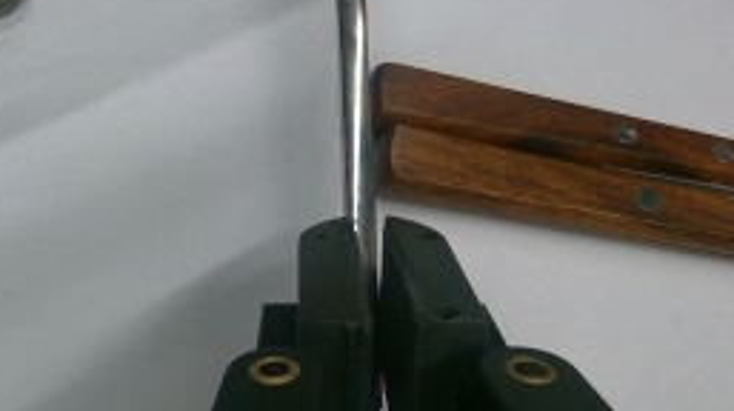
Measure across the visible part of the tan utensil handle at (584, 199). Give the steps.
Physical size ~ 1.3 cm
Edges: (579, 226), (591, 170)
Size in the image = sqrt((591 - 579)**2 + (226 - 170)**2) = 57 px
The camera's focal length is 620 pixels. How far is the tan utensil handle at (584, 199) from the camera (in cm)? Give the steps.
Depth = focal length * physical size / size in the image = 620 * 1.3 / 57 = 14.1 cm
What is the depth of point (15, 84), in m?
0.138
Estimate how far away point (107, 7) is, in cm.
15.1
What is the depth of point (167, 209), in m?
0.131
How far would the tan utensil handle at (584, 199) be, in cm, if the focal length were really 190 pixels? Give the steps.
Depth = focal length * physical size / size in the image = 190 * 1.3 / 57 = 4.3 cm
